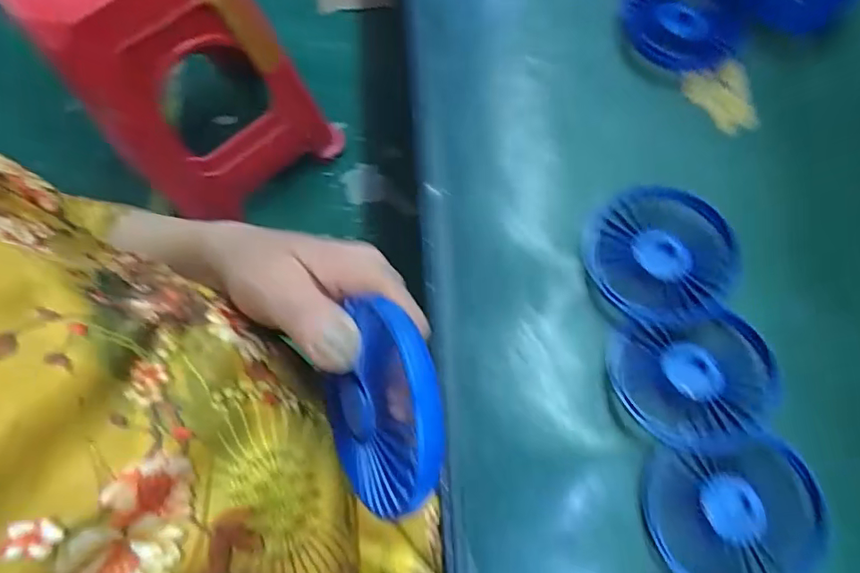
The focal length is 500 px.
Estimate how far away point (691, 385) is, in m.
0.273
